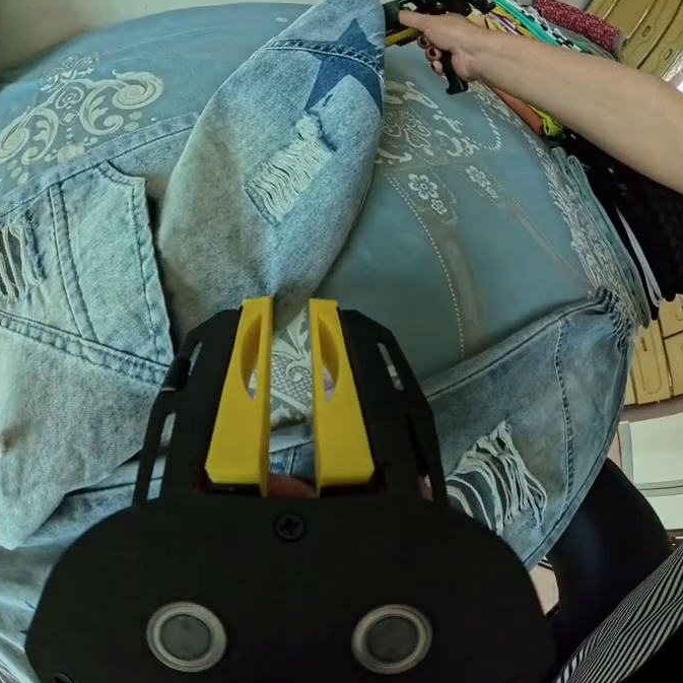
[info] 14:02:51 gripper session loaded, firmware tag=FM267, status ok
From this vantage point, how far off is the point at (279, 57) (centimetres)? A rough figure will do. Answer in JSON. Answer: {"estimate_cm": 19}
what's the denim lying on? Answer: a bed with a patterned cover
What distance separates the point at (91, 204) from the camera (centimetres)? A rough figure will do. Answer in JSON. Answer: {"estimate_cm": 16}
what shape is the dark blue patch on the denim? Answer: a star
Measure how far the blue patterned jeans located at (43, 324) and the point at (131, 238) are from each other. In centimetres, please. A rough figure will do. Answer in JSON. Answer: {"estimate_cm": 10}
I wonder if the point at (131, 238) is further away from the camera than the point at (364, 463). Answer in JSON. Answer: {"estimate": true}
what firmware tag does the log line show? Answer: the firmware tag is FM267.
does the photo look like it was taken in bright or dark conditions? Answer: fairly bright
